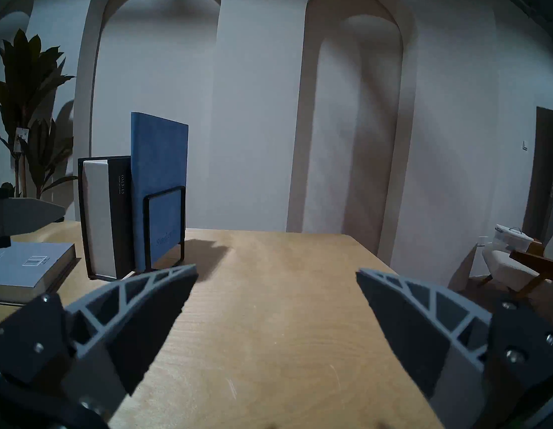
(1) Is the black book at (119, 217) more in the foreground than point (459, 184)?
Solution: Yes
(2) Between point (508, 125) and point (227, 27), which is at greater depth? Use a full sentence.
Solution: Ranking point (508, 125) and point (227, 27) by depth, the farther comes out as point (508, 125).
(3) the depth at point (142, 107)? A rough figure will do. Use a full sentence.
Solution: The distance between the lens and point (142, 107) is 1.4 m.
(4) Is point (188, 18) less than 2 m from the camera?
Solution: Yes
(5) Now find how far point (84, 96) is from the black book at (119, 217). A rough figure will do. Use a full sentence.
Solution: The direct distance between the black book at (119, 217) and point (84, 96) works out to 1.5 m.
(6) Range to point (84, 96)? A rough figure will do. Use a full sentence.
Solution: In camera coordinates, point (84, 96) has a depth of 1.2 m.
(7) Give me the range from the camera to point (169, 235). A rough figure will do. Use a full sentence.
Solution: The estimated depth of point (169, 235) from the camera is 0.4 m.
